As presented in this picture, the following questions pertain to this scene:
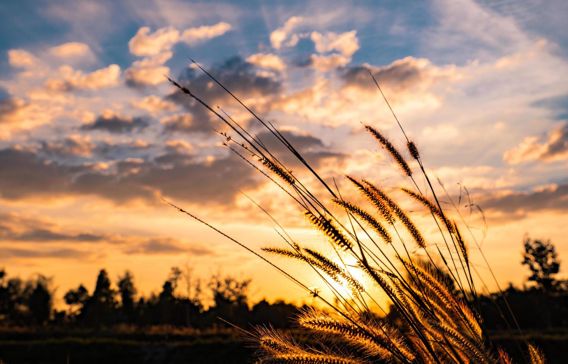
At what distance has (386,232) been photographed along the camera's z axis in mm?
2127

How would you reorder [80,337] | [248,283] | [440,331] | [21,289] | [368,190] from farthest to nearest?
[21,289] → [248,283] → [80,337] → [368,190] → [440,331]

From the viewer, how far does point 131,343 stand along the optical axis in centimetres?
1376

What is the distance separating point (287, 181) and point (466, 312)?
49.8 inches

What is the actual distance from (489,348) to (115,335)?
17060 millimetres

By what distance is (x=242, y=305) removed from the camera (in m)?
41.0

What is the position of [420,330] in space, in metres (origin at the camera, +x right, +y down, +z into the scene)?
(0.59, 0.64, 1.75)

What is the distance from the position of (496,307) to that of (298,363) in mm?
1569

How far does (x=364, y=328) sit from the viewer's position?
69.2 inches

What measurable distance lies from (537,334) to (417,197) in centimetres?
1262

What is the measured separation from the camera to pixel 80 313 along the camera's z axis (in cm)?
7625

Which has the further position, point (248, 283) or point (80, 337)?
point (248, 283)

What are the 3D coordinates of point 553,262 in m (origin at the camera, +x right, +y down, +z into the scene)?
(26.48, 7.94, 39.94)

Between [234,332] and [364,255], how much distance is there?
14344 mm

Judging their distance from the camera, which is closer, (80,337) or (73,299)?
(80,337)

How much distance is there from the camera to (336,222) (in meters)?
1.76

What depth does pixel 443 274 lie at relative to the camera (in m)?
2.51

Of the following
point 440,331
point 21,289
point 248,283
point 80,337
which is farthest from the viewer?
point 21,289

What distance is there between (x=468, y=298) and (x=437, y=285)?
176 mm

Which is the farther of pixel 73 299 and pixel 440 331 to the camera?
pixel 73 299

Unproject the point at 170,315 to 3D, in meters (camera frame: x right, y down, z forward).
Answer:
(-14.37, 16.80, 51.28)

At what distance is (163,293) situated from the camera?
63219 millimetres

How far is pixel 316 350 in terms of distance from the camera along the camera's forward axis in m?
1.76
